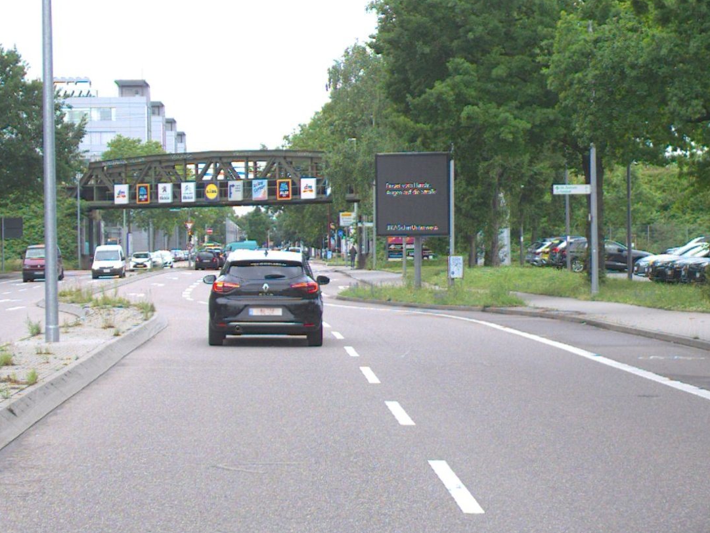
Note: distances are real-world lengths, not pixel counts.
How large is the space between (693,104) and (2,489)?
3495 cm

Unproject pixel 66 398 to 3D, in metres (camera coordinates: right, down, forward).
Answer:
(-2.62, 1.19, 20.35)

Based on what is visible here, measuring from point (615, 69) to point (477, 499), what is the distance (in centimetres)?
3639

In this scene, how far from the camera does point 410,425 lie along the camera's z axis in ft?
61.6

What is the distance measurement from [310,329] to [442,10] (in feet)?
118

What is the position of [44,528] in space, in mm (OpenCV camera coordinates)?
(-1654, 1382, 11978)

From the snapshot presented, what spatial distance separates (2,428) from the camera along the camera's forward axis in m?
16.3

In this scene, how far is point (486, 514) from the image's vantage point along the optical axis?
1270 centimetres

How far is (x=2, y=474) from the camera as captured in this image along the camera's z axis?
1467 cm

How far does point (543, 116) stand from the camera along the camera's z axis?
6537 cm

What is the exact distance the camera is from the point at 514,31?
66006mm

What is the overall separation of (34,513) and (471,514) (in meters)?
2.47

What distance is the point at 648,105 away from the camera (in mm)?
48353

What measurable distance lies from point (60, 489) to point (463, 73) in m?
54.9

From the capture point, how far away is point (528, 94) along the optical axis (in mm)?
66151

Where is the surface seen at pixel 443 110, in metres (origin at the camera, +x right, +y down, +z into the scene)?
(2.62, -4.62, 66.84)

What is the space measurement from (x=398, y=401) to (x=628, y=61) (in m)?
27.3

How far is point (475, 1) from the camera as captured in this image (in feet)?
216
